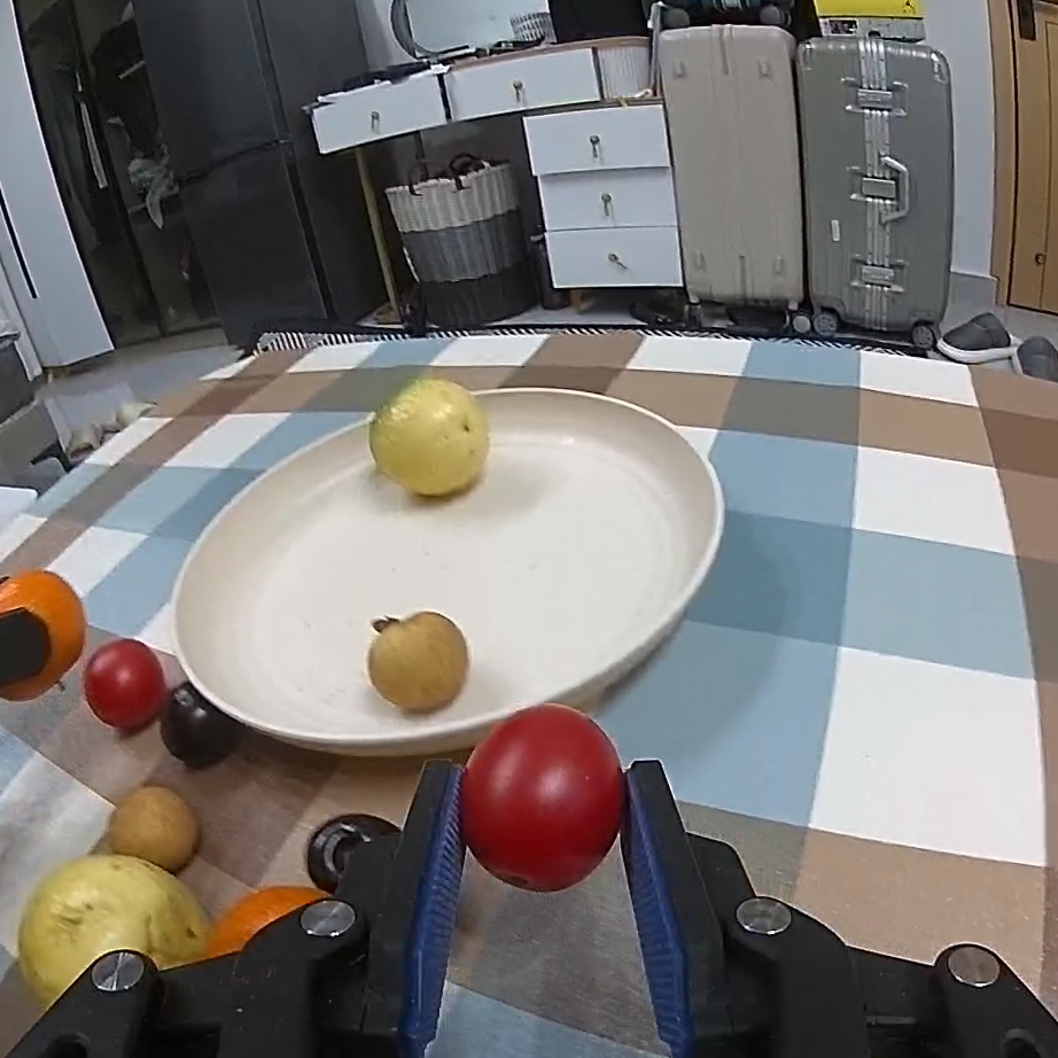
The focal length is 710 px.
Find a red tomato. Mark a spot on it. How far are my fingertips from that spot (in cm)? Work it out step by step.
Where the fingertips would meet: at (547, 809), depth: about 12.9 cm
Red tomato: at (542, 785), depth: about 11.0 cm
Ahead = object depth - fingertip depth = 11.0 - 12.9 = -1.9 cm
Right of the fingertips: about -0.1 cm
Down from the fingertips: about -1.0 cm
Distance = sqrt(ahead^2 + right^2 + down^2) = sqrt((-1.9)^2 + (-0.1)^2 + (-1.0)^2) = 2.1 cm
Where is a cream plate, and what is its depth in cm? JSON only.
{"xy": [580, 547], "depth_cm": 25.0}
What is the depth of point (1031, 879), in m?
0.133
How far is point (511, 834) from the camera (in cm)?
10.9
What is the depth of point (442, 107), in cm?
138.9
